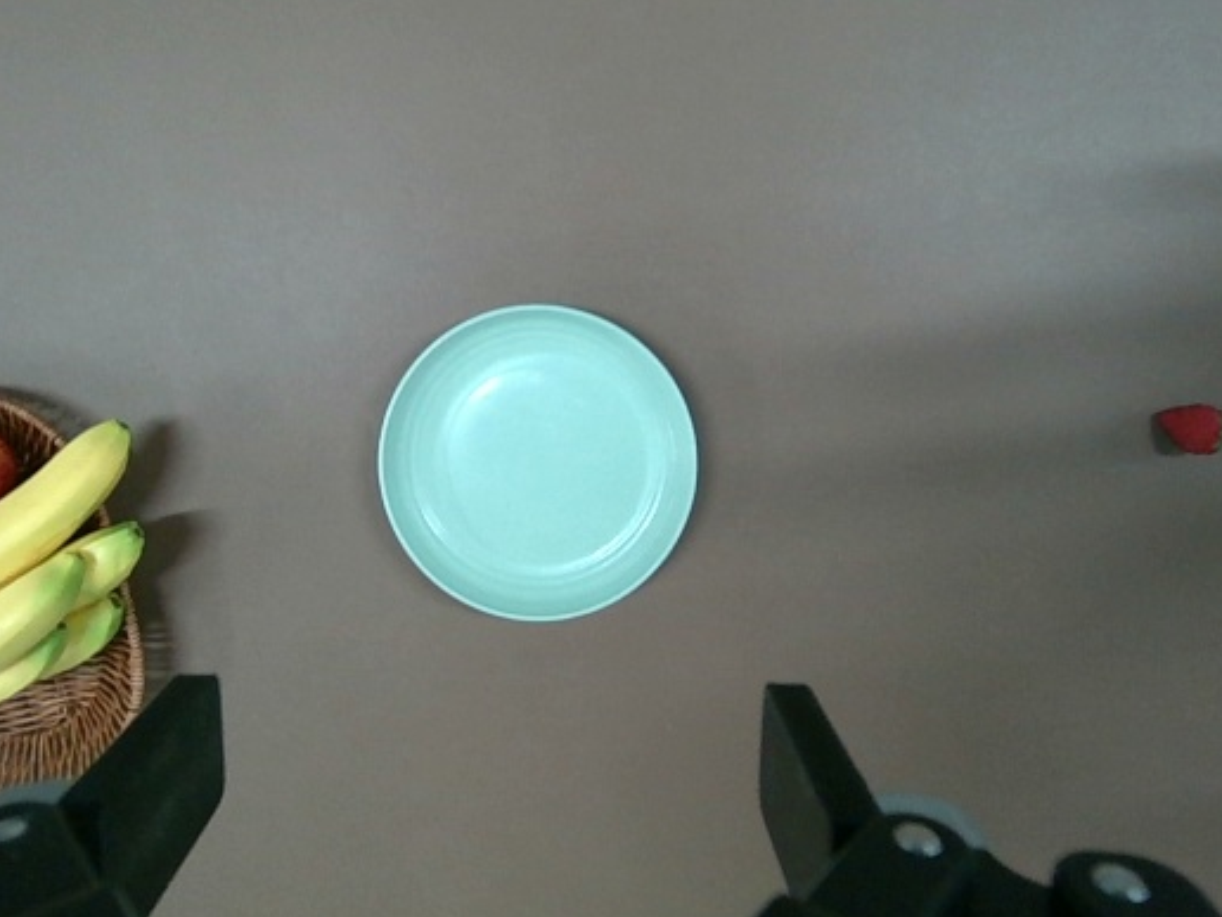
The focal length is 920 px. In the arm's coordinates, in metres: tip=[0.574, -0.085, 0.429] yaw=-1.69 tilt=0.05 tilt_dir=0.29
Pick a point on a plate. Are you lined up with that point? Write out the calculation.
Plate: pixel (536, 458)
Where the gripper would land: (550, 456)
Offset right in the picture ≈ -0.010 m
Offset up in the picture ≈ -0.001 m
Picture right, in the arm's axes = (cos(yaw), sin(yaw)) = (cos(-1.69), sin(-1.69)) = (-0.119, -0.993)
Picture up, in the arm's axes = (-sin(yaw), cos(yaw)) = (0.993, -0.119)
Move = offset right × picture right + offset up × picture up = -0.010 × (-0.119, -0.993) + (-0.001) × (0.993, -0.119) = (0.000, 0.010) m
New position = tip + move = (0.574, -0.085) + (0.000, 0.010) = (0.574, -0.075) m
Distance to move = √(0.000² + 0.010²) = 0.010 m
Lined up (within 0.02 m)? 0.010 < 0.02, so yes
